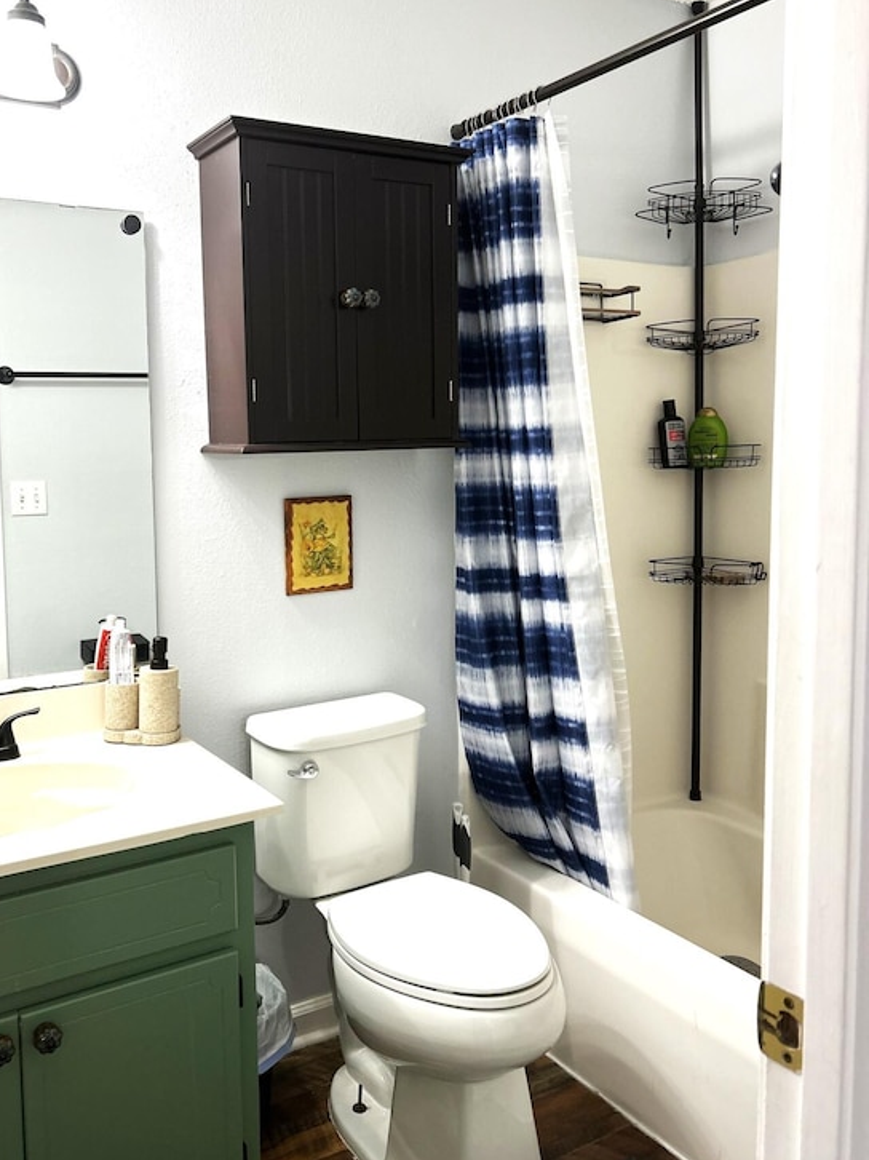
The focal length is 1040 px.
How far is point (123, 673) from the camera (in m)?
2.158
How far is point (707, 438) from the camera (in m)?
3.029
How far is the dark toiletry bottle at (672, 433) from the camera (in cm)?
304.5
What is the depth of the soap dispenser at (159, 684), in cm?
213.7
